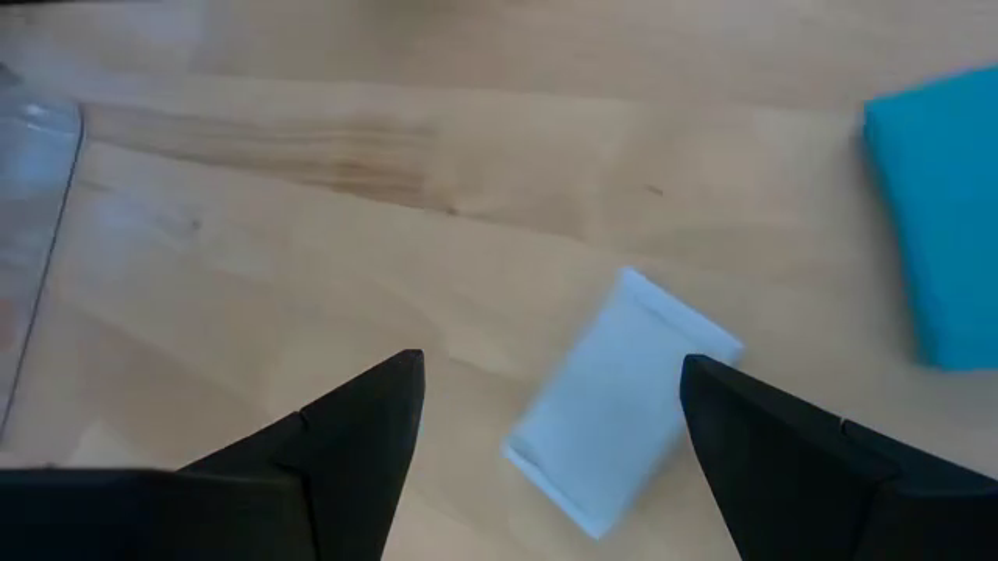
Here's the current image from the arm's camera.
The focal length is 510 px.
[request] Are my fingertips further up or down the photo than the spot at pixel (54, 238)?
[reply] In the photo, the fingertips appear further down.
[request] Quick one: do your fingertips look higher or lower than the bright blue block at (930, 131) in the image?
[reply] The fingertips are lower in the image.
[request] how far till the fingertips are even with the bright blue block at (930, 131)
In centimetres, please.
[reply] 1.3 centimetres from the fingertips.
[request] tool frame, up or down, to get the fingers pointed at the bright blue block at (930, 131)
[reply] Shift up.
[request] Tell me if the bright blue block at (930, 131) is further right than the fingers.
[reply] yep
